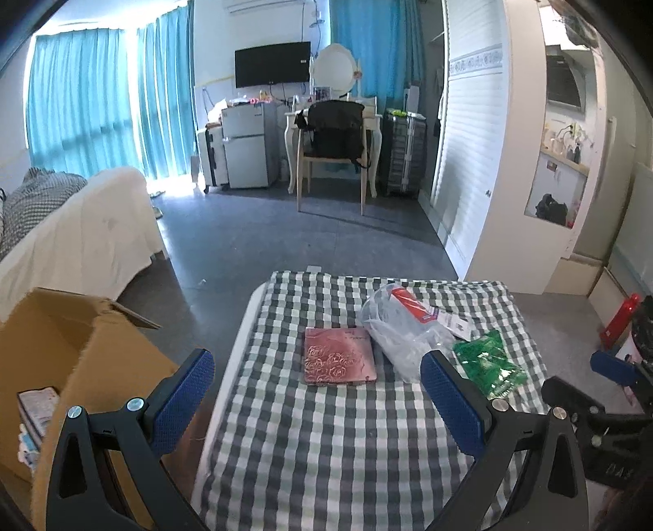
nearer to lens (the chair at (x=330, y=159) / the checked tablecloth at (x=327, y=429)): checked tablecloth
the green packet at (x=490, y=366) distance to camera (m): 0.213
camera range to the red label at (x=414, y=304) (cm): 22.9
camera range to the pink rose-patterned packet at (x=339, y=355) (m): 0.246
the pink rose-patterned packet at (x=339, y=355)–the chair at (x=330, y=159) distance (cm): 148.0
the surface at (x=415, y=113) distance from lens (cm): 171.8
